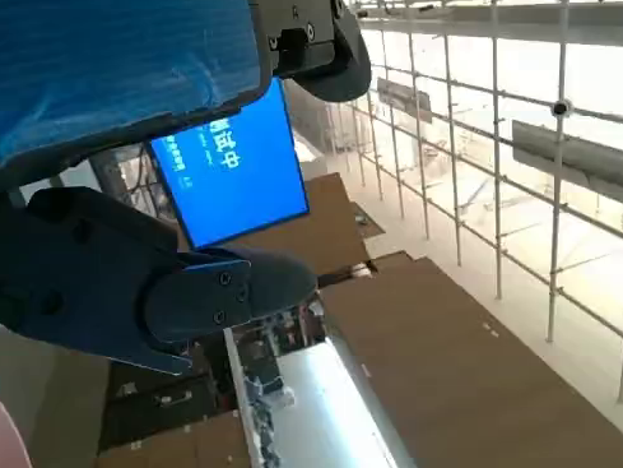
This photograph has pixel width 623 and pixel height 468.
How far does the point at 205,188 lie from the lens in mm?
1338

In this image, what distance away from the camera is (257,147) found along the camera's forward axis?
131.7 cm

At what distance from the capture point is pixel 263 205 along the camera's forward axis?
1403 millimetres

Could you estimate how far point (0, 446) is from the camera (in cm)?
32.8

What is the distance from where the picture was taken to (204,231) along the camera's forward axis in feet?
4.58

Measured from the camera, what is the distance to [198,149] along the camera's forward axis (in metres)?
1.28

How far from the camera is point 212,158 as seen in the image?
4.273 ft

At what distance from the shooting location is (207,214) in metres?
1.38

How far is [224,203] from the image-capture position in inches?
53.99
